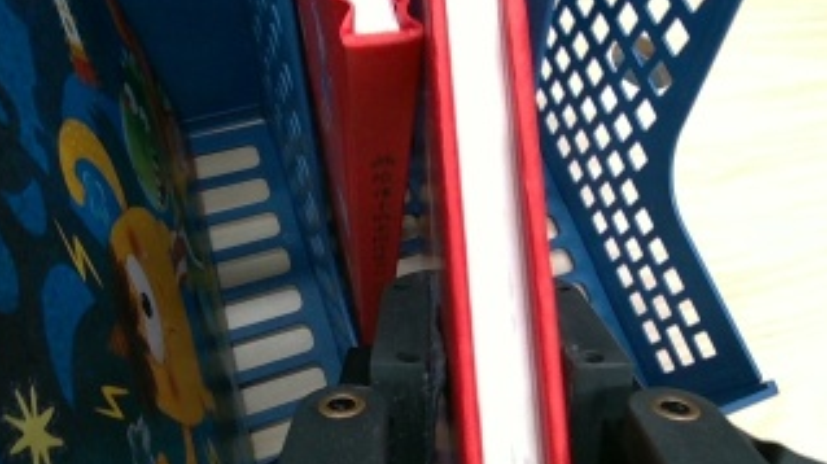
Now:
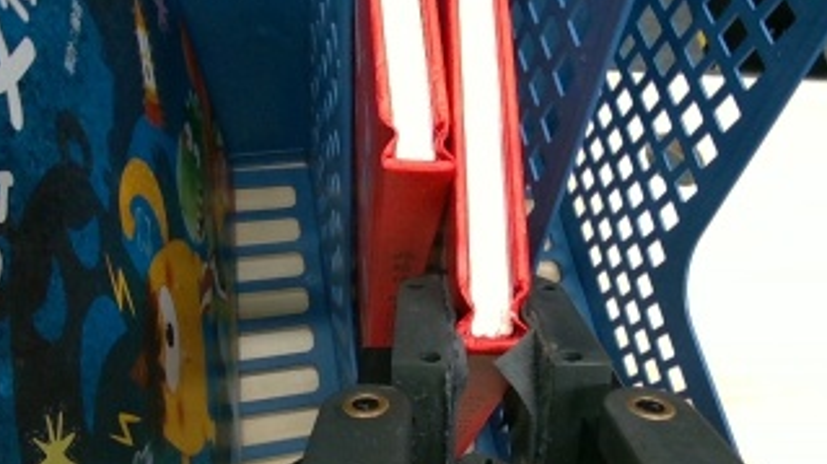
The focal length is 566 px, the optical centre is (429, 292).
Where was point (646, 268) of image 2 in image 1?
[629, 173]
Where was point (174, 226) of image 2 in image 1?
[132, 193]
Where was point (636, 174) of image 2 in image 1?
[606, 78]
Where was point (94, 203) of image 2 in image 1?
[30, 165]
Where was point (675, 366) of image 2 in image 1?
[670, 269]
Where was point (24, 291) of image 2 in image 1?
out of view
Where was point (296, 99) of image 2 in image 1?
[241, 49]
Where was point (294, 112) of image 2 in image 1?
[241, 64]
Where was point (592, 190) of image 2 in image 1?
[563, 103]
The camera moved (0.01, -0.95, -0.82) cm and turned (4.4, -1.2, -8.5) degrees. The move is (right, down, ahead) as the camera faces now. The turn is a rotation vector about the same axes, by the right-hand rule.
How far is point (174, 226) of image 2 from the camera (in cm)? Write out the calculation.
In image 1: (132, 193)
Lens distortion: small
With the camera's turn undone = (132, 193) rotated by (-4.4, 1.2, 8.5) degrees = (165, 197)
Disparity in y = 197 - 226 = -29 px
Pixels from centre = 197 - 292 = -95 px
Depth = (focal length * move down - pixels from centre * move ahead) / disparity = (566 * (-0.95) - (-95) * (-0.82)) / (-29) = (-537.7 - 77.9) / (-29) = -615.6 / (-29) = 21.2 cm
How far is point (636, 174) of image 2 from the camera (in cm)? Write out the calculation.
In image 1: (606, 78)
Lens distortion: small
With the camera's turn undone = (606, 78) rotated by (-4.4, 1.2, 8.5) degrees = (641, 153)
Disparity in y = 153 - 174 = -21 px
Pixels from centre = 153 - 292 = -139 px
Depth = (focal length * move down - pixels from centre * move ahead) / disparity = (566 * (-0.95) - (-139) * (-0.82)) / (-21) = (-537.7 - 113.98) / (-21) = -651.68 / (-21) = 31.0 cm
